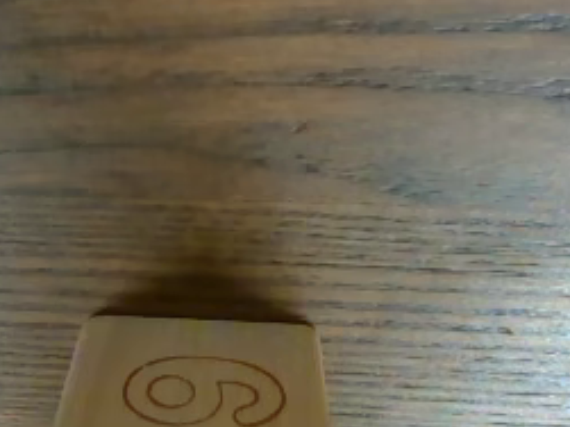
measured depth of point (x=289, y=335) ... 3.6 inches.
table (x, y) ... (x=162, y=105)
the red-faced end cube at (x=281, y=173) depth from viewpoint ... Red-faced end cube not visible.
